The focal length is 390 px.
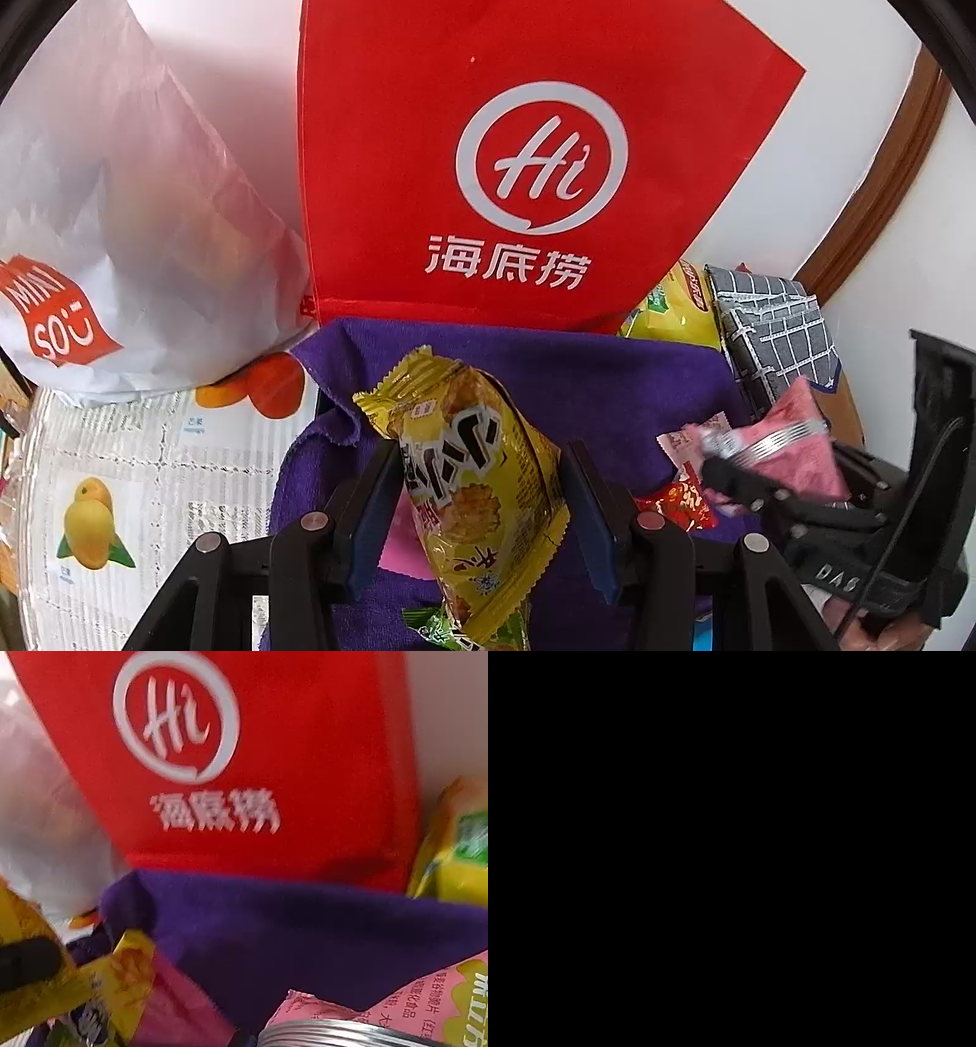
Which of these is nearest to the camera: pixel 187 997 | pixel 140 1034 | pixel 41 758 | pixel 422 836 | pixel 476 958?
pixel 476 958

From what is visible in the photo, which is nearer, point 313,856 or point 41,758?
point 313,856

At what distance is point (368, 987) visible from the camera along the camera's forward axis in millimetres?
201

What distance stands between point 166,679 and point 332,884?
5.99 inches

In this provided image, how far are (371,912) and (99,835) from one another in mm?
245

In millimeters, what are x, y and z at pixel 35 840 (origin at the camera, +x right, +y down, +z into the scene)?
(-182, -18, 305)

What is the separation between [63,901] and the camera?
34.8 centimetres

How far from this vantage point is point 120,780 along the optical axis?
25.7 cm

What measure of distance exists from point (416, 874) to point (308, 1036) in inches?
6.57

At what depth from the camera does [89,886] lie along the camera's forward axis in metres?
0.345

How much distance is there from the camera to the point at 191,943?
0.278m

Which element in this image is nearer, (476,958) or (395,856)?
(476,958)

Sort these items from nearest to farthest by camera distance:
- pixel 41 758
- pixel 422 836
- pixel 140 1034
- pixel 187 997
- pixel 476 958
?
pixel 476 958 → pixel 140 1034 → pixel 187 997 → pixel 422 836 → pixel 41 758

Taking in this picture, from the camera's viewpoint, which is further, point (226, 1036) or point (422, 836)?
point (422, 836)

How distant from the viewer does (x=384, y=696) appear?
146mm

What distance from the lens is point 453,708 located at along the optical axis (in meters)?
0.240

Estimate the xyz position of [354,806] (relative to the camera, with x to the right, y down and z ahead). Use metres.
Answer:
(0.054, -0.022, 0.187)

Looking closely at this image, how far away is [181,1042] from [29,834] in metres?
0.221

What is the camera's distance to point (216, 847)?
0.259 metres

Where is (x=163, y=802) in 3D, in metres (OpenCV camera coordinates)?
(-0.053, -0.032, 0.253)

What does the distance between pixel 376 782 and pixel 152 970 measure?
164 millimetres

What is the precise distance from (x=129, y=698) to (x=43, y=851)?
0.173m

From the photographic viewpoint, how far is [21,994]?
0.489 feet
